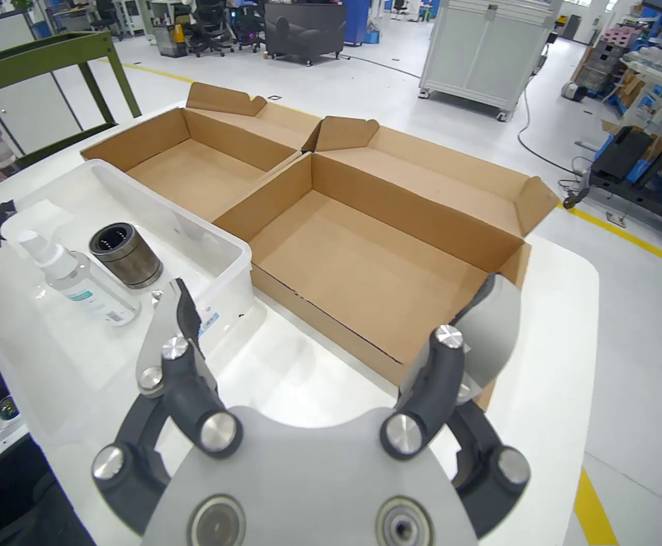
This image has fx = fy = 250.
> What's the z-distance of the surface at <478, 319> from the camera? Tell me briefly.
The surface at <478, 319> lies at roughly 8.3 centimetres from the camera.
> What's the z-distance of the bin seen at <155, 207> from the camera? Tell me briefly.
The bin seen at <155, 207> lies at roughly 29.4 centimetres from the camera.
> What's the z-distance of the bearing seen at <125, 254> from the camera? Tell me briefly.
The bearing seen at <125, 254> lies at roughly 27.6 centimetres from the camera.
> What's the z-distance of the surface at <517, 169> from the camera? Tell me briefly.
The surface at <517, 169> lies at roughly 171.3 centimetres from the camera.
> What's the z-distance of the surface at <71, 411> from the camera? Tell me briefly.
The surface at <71, 411> lies at roughly 23.2 centimetres from the camera.
